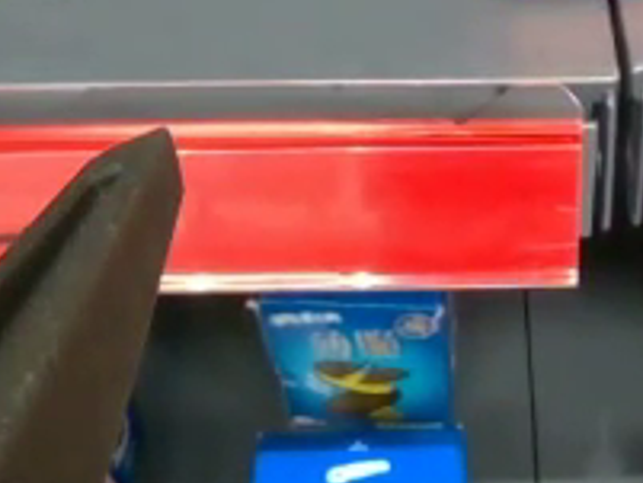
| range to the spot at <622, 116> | 226 mm. |
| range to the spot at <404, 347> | 554 mm. |
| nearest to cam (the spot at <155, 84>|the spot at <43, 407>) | The spot at <43, 407>. |
